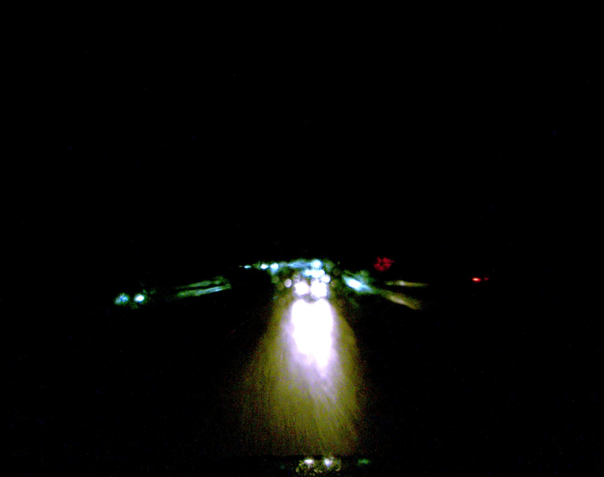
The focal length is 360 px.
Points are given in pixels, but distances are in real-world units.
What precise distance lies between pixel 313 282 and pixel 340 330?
490 inches

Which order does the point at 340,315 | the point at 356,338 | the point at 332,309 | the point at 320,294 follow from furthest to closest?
the point at 320,294 > the point at 332,309 > the point at 340,315 > the point at 356,338

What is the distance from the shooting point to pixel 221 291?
2428 cm

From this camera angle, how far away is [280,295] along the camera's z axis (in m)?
23.0

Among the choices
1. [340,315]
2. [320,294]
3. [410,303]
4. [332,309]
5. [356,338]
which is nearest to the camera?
[356,338]

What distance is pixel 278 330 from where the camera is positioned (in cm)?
1017

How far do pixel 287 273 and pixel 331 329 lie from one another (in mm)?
50359

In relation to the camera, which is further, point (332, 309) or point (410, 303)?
point (332, 309)

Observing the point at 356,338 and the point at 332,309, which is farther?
the point at 332,309

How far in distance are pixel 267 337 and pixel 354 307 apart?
7.53 meters

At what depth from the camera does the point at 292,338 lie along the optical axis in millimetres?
8860

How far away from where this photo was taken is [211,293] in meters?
23.7

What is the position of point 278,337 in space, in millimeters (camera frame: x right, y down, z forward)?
(-593, 2533, 8983)

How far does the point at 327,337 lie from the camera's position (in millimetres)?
8887

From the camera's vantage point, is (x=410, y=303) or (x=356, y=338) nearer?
(x=356, y=338)

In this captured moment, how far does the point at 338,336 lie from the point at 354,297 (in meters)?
11.6

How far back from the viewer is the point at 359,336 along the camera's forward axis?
9.09 metres

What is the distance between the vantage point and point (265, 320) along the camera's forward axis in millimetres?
12162

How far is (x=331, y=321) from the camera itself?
38.3 feet

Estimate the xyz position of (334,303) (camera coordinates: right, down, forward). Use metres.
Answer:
(1.59, 3.20, 17.61)

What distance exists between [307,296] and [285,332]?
12673 millimetres

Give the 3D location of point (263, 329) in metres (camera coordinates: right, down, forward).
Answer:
(-1.11, 2.65, 10.15)

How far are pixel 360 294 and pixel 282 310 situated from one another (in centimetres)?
829
